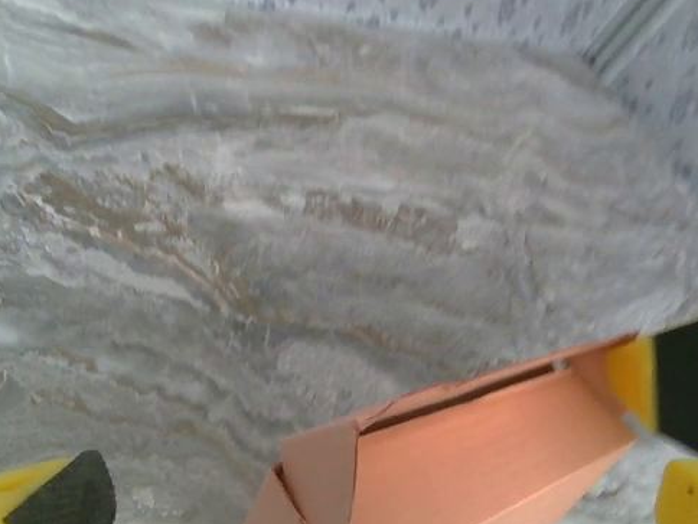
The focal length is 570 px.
What left-right shift would put the TCP in line with the paper box at (479, 466)? I need it in millimeters.
Answer:
right by 31
How far ahead along the tool axis is the paper box at (479, 466) from the TCP? I need it in millimeters. Leave out the unit.
Answer:
63
